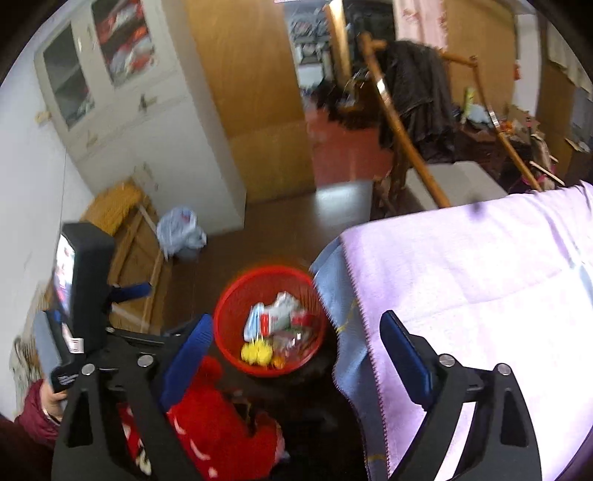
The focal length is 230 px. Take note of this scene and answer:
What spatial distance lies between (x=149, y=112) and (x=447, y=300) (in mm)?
1163

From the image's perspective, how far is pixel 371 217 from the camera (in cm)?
90.5

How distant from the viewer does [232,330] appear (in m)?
0.404

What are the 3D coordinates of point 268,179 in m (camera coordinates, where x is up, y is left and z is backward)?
(0.484, 0.198, -1.443)

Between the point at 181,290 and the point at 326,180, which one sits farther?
the point at 326,180

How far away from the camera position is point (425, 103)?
1.752 feet

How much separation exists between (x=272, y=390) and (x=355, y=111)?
122.24 inches

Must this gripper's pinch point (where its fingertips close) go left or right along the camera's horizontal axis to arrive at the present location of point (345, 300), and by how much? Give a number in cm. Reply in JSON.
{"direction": "right", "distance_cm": 4.3}

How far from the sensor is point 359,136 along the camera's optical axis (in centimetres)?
231.0

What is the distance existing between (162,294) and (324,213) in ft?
3.351

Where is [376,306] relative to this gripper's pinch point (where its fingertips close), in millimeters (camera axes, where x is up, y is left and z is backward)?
(-8, -63, -48)

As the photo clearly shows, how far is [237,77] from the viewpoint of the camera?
3.079ft

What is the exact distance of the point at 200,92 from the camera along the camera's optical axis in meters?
0.815

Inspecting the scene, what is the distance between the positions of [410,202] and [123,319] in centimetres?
113.8

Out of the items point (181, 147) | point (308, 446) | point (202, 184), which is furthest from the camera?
point (202, 184)

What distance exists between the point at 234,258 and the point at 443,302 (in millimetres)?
1119

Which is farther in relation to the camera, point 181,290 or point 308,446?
point 181,290

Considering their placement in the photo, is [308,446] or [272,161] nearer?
[308,446]

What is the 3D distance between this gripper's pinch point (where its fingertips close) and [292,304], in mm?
339

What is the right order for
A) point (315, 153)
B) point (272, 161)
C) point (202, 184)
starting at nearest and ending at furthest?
point (202, 184) < point (272, 161) < point (315, 153)

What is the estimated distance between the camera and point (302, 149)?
1333 mm

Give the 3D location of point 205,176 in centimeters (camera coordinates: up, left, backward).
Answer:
(37.1, 45.0, -100.7)

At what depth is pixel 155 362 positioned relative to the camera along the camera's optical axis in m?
0.064

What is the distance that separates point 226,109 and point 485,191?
4.324 feet

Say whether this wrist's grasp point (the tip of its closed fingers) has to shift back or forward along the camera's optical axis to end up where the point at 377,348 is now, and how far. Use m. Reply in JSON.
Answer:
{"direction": "forward", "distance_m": 0.024}

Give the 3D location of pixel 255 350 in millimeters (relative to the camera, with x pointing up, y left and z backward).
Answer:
(-180, 78, -388)

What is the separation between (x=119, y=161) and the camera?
82.3 cm
